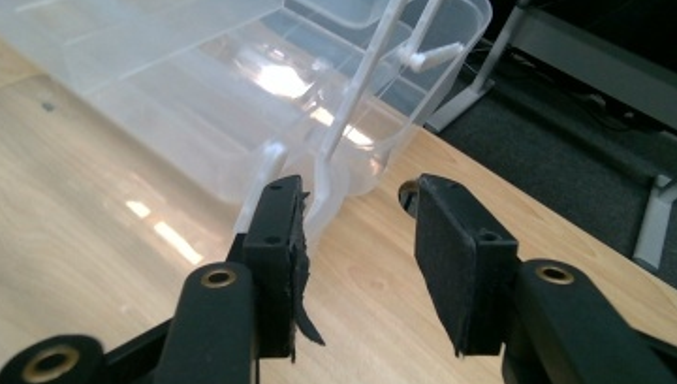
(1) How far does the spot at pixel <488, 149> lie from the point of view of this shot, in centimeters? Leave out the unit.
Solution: 146.9
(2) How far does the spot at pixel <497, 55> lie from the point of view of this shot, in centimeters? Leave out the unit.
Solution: 150.2
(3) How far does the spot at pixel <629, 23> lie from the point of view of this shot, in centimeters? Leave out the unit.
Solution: 142.6
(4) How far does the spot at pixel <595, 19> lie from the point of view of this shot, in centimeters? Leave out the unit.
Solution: 147.8
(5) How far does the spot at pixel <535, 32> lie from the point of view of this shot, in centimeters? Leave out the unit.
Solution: 141.9
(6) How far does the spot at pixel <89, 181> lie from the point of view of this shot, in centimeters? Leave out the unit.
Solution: 29.7
